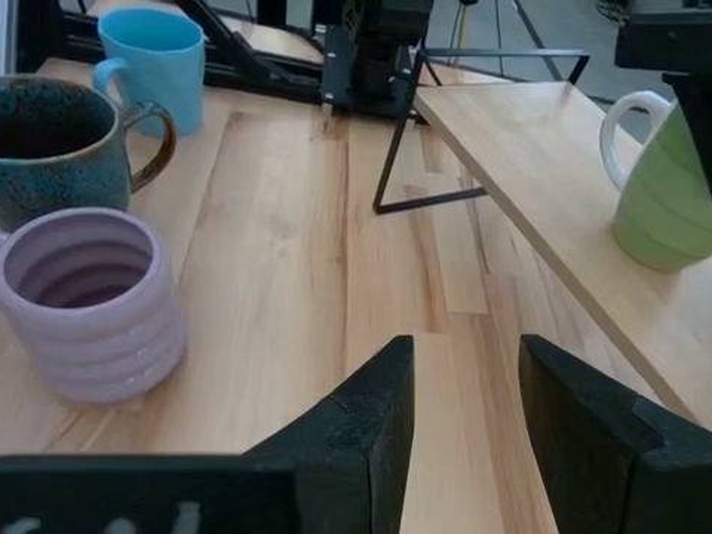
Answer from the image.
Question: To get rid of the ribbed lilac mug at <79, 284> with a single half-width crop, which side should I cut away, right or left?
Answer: left

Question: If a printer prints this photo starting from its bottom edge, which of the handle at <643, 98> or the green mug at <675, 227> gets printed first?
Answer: the green mug

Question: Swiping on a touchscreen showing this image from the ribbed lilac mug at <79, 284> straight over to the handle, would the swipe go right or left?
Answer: right

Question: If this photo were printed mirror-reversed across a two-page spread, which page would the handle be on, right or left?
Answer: left

